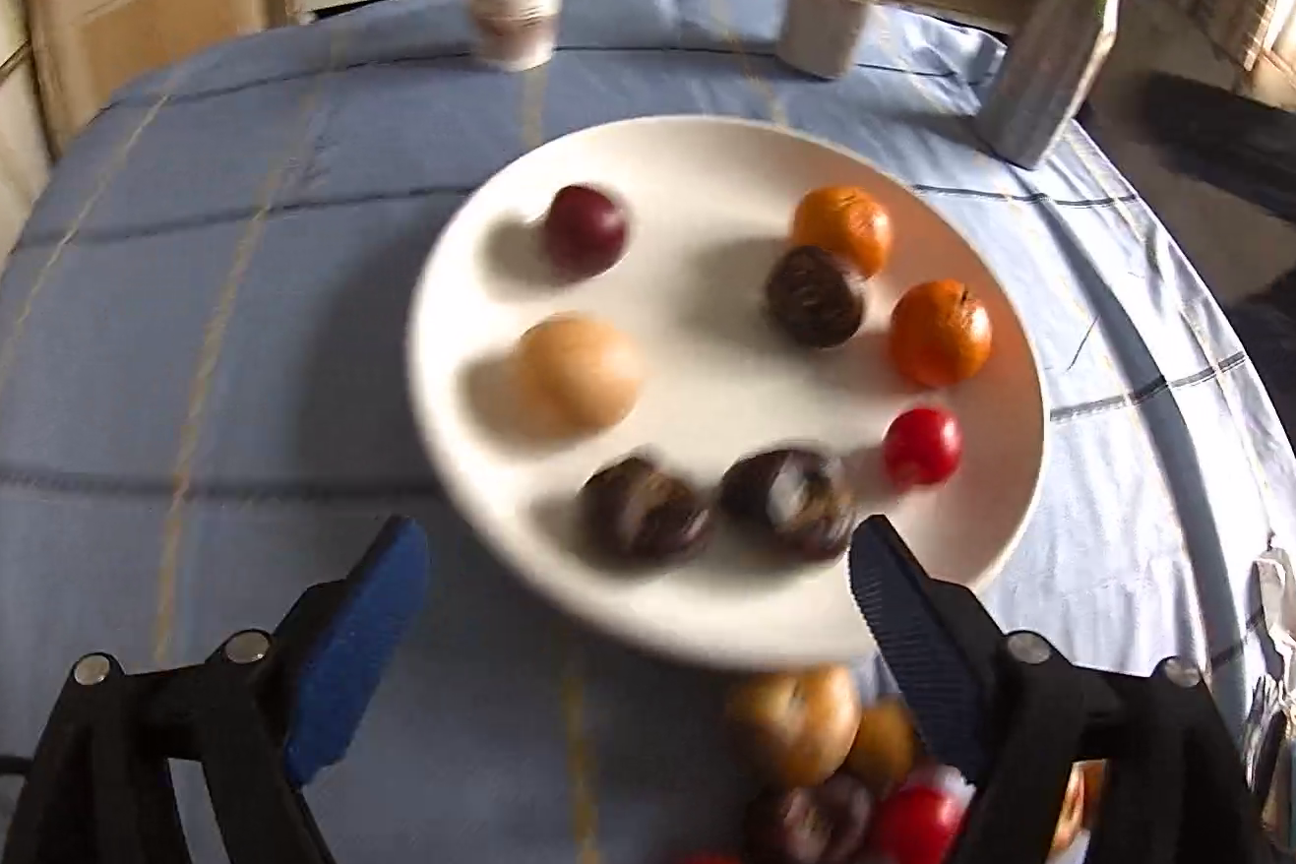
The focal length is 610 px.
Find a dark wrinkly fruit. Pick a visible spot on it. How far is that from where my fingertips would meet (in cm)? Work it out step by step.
Where the fingertips would meet: pixel (636, 523), depth ≈ 13.1 cm
Dark wrinkly fruit: pixel (643, 514), depth ≈ 17.5 cm
Ahead = object depth − fingertip depth = 17.5 − 13.1 = 4.4 cm
Right of the fingertips ≈ 0.2 cm
Down from the fingertips ≈ 0.9 cm
Straight-line distance = √(ahead² + right² + down²) = √(4.4² + 0.2² + 0.9²) = 4.5 cm
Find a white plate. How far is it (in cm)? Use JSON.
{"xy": [708, 189], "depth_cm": 29.3}
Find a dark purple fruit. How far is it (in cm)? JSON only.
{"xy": [801, 833], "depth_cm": 13.5}
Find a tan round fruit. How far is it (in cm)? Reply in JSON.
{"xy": [795, 722], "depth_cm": 14.6}
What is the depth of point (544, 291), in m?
0.249
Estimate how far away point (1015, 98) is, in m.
0.351
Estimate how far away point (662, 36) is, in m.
0.418
